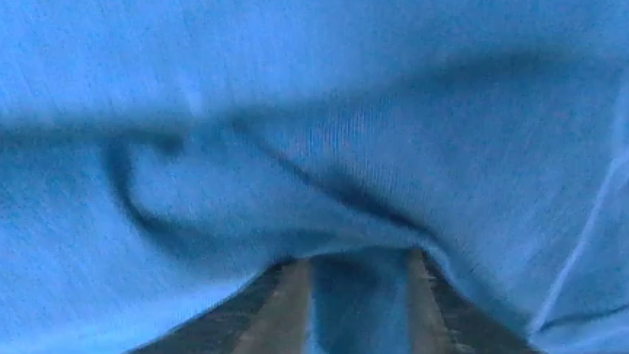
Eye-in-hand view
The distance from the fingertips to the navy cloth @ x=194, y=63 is 6.4cm.
